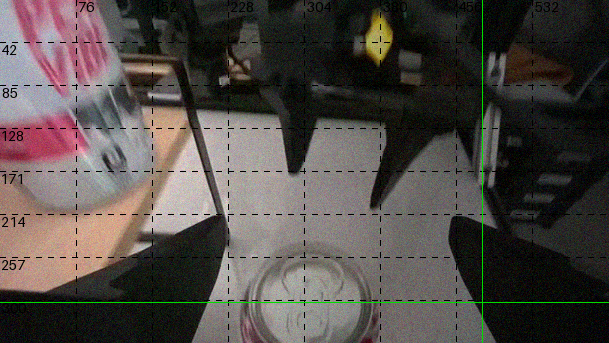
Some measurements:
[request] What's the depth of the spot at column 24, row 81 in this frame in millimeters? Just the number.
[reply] 92
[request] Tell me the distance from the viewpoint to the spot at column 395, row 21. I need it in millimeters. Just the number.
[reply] 176
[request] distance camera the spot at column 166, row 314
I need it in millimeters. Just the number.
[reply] 71
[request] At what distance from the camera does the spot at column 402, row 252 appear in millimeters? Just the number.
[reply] 291
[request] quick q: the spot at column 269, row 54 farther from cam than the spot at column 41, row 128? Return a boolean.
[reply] true
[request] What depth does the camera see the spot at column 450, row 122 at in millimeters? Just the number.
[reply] 173
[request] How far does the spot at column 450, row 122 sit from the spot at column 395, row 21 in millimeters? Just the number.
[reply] 66
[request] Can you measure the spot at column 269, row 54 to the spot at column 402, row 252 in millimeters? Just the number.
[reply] 214
